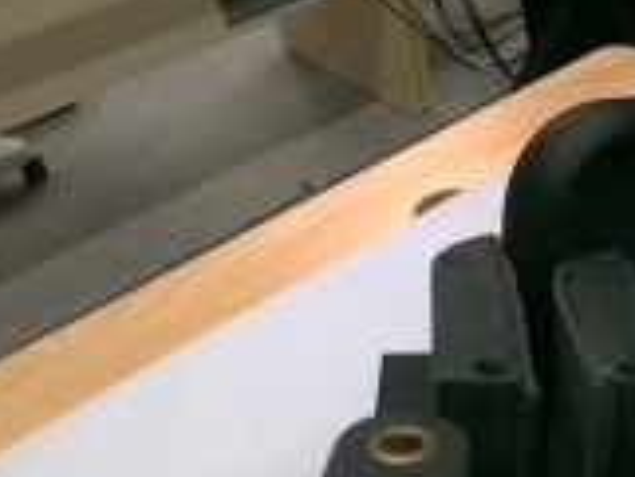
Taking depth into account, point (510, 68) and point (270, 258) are 1.5 meters apart.
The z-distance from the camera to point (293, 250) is 0.6 meters.
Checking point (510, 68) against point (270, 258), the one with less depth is point (270, 258).
